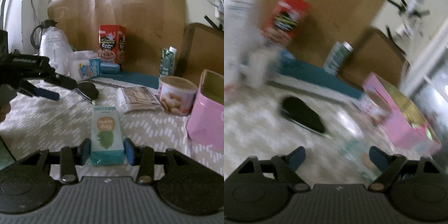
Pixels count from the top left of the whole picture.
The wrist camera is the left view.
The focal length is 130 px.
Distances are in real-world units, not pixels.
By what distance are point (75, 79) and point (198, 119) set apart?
1.048ft

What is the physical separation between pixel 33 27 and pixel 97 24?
492mm

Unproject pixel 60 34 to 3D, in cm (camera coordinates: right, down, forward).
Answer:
(-14.3, -21.8, 28.9)

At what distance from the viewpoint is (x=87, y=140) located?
12.7cm

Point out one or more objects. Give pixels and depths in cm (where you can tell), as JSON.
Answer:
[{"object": "patterned tablecloth", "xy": [50, 120], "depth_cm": 20.2}, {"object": "pink box", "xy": [219, 117]}, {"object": "small teal sponge pack", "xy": [108, 131], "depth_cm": 14.5}, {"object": "red cereal box", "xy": [110, 45], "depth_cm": 43.7}, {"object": "wrapped white tissue roll", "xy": [53, 50], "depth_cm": 29.9}, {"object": "tissue pack", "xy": [84, 69], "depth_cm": 35.3}]

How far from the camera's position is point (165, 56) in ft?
1.347

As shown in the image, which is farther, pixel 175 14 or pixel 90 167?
pixel 175 14

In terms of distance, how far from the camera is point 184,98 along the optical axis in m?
0.204

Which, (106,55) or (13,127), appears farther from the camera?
(106,55)

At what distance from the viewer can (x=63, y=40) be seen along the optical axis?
302mm

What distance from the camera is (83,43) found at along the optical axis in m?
0.610

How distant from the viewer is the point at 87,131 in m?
0.184

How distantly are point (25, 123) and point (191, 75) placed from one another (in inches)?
22.05

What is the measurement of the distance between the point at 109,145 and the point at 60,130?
9.4 centimetres

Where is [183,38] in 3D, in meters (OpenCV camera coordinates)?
(0.287, -0.289, 0.389)

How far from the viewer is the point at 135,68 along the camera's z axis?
54.7 cm

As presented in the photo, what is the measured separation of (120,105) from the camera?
23.3cm

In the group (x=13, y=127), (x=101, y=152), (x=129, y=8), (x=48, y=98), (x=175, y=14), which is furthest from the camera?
(x=129, y=8)
